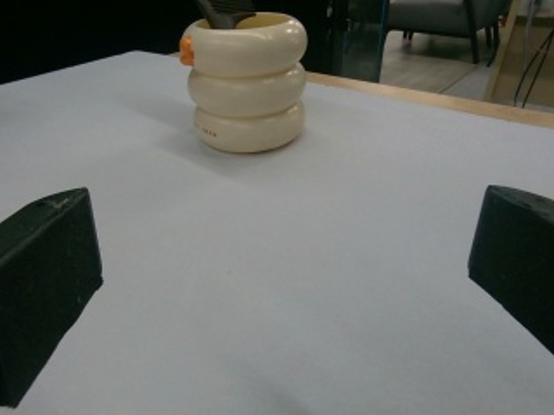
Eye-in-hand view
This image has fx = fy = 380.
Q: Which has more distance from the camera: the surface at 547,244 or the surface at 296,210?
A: the surface at 296,210
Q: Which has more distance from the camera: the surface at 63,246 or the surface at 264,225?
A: the surface at 264,225
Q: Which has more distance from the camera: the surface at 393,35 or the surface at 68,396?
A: the surface at 393,35
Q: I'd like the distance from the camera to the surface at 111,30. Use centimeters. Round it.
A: approximately 88 cm
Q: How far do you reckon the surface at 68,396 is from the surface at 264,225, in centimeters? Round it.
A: approximately 14 cm
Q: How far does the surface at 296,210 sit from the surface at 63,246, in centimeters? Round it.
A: approximately 19 cm
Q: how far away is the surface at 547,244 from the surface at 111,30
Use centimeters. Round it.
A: approximately 102 cm
